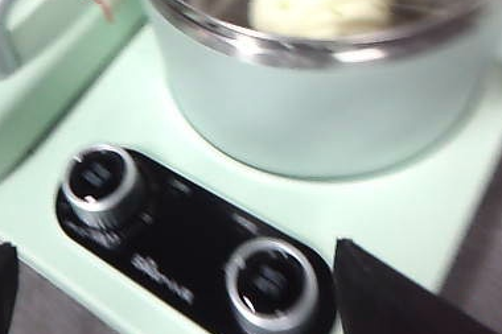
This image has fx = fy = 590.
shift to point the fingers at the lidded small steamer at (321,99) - Right: 2.1 in / up: 0.1 in.
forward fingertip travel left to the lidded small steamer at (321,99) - 3.8 in.
